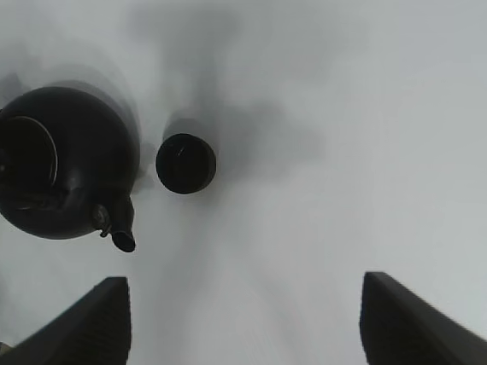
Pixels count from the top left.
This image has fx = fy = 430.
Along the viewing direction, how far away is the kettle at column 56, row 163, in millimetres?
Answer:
339 millimetres
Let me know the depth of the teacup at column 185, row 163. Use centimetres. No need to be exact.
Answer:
39 centimetres
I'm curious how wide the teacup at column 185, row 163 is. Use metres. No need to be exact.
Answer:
0.05 metres
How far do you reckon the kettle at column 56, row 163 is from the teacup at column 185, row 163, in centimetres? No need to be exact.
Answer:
11 centimetres
